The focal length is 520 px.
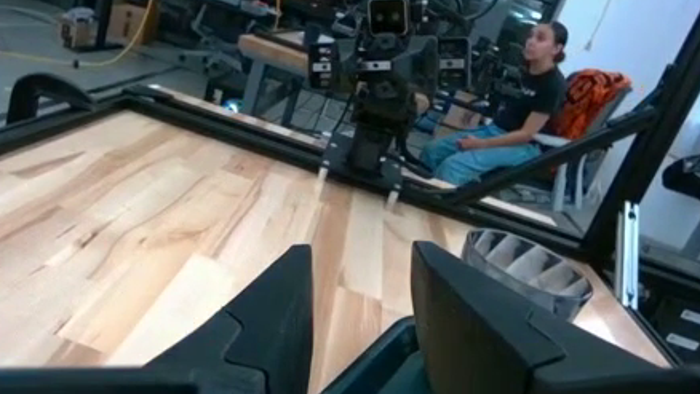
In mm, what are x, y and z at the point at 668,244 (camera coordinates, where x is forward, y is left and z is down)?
(3772, -2215, 331)

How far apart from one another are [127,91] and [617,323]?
74.6 centimetres

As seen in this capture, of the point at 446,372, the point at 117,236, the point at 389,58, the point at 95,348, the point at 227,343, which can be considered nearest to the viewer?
the point at 227,343

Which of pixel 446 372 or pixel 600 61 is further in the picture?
pixel 600 61

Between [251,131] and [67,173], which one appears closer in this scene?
[67,173]

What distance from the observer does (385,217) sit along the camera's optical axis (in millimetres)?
706

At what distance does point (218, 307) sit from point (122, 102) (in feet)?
1.540

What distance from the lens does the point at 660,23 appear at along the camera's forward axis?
385.2 centimetres

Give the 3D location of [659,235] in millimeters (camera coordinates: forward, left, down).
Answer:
(3797, -2166, 267)

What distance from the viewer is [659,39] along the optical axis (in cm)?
385.5

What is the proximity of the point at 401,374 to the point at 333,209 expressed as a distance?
0.973 feet

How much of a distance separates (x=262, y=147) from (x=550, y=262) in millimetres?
493

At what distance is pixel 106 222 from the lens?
18.06 inches

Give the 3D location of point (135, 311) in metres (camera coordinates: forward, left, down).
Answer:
(0.368, 0.157, 0.083)

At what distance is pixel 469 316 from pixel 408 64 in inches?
20.01

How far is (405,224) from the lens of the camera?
0.713m

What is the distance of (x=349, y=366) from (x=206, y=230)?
0.713 feet

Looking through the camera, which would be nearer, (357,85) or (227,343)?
(227,343)

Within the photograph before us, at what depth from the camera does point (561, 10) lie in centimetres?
428.9

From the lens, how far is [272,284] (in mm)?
84

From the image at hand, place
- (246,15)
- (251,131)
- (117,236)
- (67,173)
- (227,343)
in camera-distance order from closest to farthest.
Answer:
(227,343) → (117,236) → (67,173) → (251,131) → (246,15)

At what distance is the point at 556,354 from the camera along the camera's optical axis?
2.49 inches

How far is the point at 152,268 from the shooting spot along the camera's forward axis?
0.421 m
